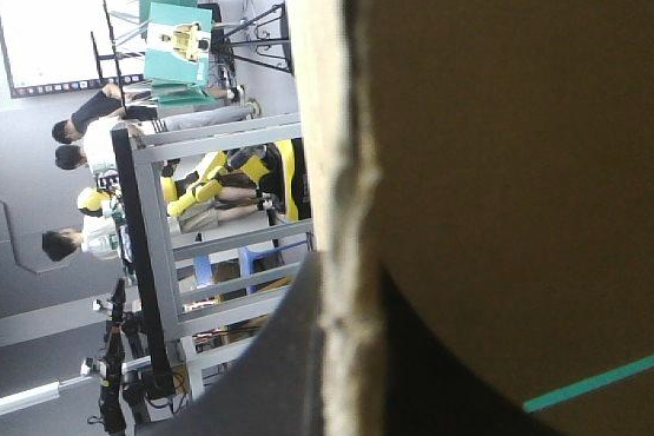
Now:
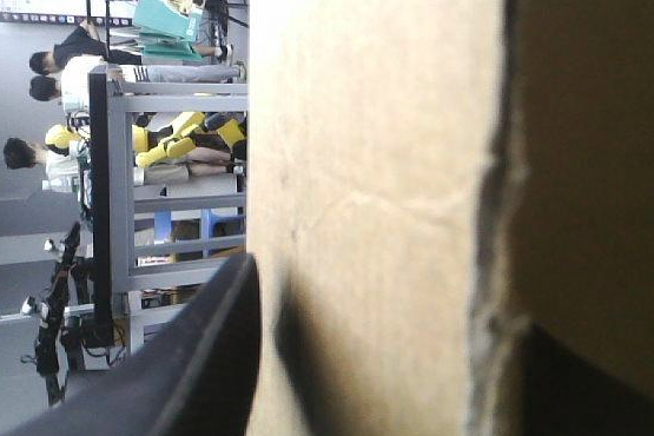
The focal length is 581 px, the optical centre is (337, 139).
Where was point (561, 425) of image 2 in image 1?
on the gripper
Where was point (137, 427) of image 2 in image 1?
on the gripper
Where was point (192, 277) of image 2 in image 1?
[240, 314]
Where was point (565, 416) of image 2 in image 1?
on the gripper
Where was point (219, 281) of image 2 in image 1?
on the gripper
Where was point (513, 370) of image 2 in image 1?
on the gripper
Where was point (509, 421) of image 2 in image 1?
on the gripper
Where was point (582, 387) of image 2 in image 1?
on the gripper
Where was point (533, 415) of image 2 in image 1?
on the gripper
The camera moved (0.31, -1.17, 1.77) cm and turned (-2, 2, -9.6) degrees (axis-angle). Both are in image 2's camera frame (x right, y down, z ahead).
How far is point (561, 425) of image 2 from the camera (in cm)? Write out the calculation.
In image 1: it moves with the camera, so can't triangulate
Estimated depth ≈ 6.1 cm
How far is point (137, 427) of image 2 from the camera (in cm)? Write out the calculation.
In image 1: it moves with the camera, so can't triangulate
Estimated depth ≈ 6.2 cm
